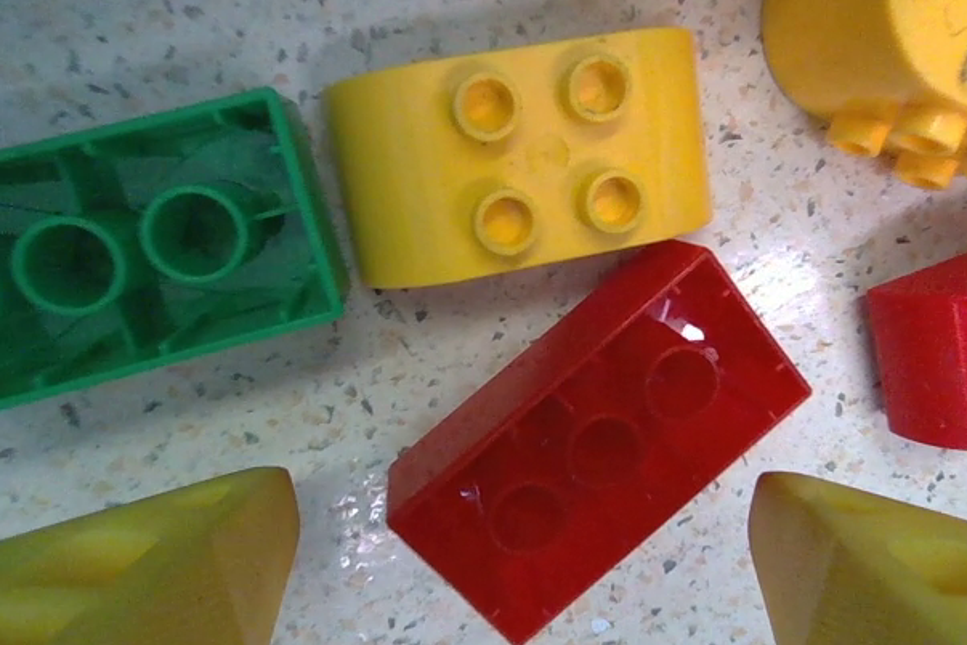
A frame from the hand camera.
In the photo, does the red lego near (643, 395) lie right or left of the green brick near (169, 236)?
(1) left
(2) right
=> (2) right
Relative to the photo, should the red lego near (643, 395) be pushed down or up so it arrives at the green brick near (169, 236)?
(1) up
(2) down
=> (1) up
